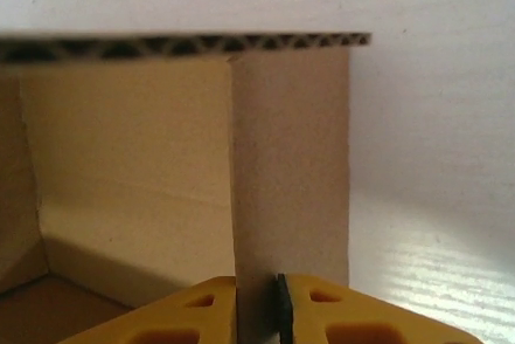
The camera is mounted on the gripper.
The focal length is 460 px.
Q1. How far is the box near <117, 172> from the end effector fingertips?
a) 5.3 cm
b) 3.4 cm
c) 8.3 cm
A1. c) 8.3 cm

